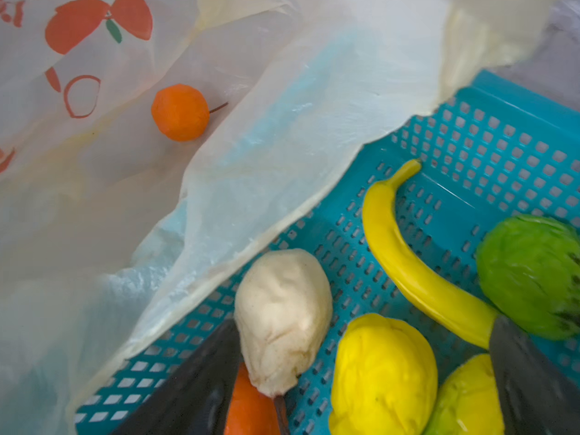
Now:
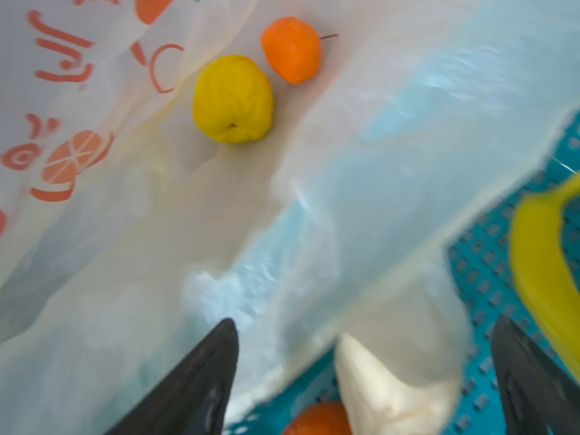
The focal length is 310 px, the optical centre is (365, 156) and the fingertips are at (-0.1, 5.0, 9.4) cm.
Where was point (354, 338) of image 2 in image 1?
[245, 282]
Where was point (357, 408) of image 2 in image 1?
[248, 344]
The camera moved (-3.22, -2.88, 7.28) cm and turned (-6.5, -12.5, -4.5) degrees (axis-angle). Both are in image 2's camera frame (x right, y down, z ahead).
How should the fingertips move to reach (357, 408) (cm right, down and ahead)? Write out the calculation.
Match in image 1: (248, 344)
Lens distortion: small
With the camera's turn undone = (248, 344) rotated by (6.5, 12.5, 4.5) degrees = (313, 284)
Shift in y = 284 - 408 = -124 px
Pixels from centre = 284 - 156 = 128 px
Depth = (focal length * move down - pixels from centre * move ahead) / shift = (310 * (-2.88) - 128 * 7.28) / (-124) = (-892.8 - 931.84) / (-124) = -1824.64 / (-124) = 14.7 cm
Right of the camera ~ -0.4 cm
Down from the camera ~ 11.2 cm
Offset = (right, down, depth) - fingertips = (-0.4, 11.2, 14.7) - (-0.1, 5.0, 9.4) = (-0.3, 6.2, 5.3) cm
If I closed now, would that point be between the fingertips? no
